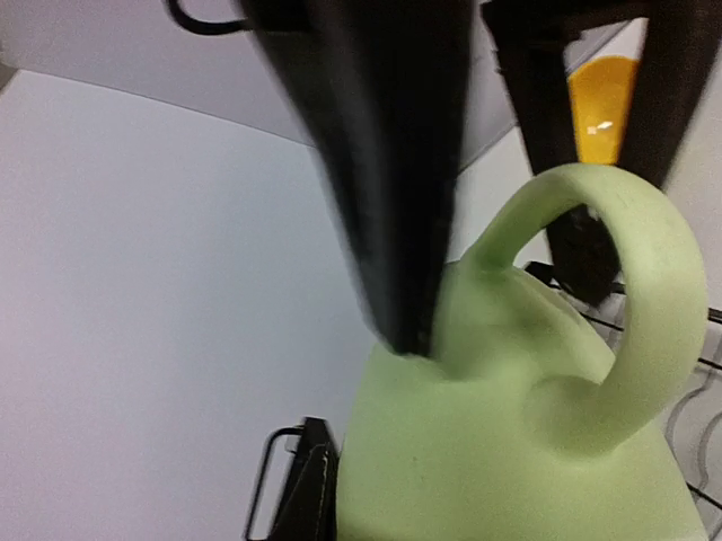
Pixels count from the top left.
nearest pick (the spot at pixel (517, 44), the mug near (508, 428)):
the mug near (508, 428)
closer to camera (the spot at pixel (190, 441) vs the spot at pixel (125, 86)):
the spot at pixel (190, 441)
the spot at pixel (270, 340) minus the spot at pixel (661, 103) depth:
49.4 cm
lens-to-spot at pixel (249, 478) distance:
45.3 cm
the spot at pixel (297, 271) depth from viewpoint:
60.2 cm
